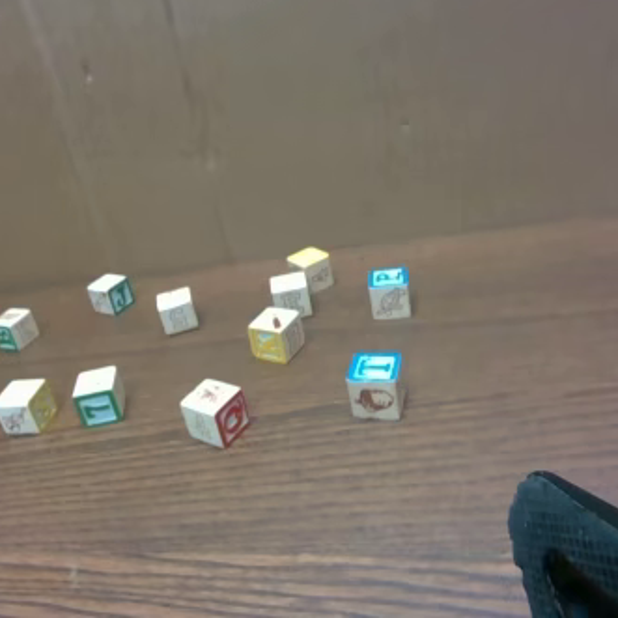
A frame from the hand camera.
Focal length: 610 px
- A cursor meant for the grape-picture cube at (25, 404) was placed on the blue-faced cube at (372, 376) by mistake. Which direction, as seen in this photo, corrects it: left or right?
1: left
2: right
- 1
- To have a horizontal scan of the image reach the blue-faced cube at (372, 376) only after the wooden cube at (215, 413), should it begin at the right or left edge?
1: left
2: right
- 1
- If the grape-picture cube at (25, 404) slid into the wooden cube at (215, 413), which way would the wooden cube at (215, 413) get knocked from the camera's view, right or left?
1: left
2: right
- 2
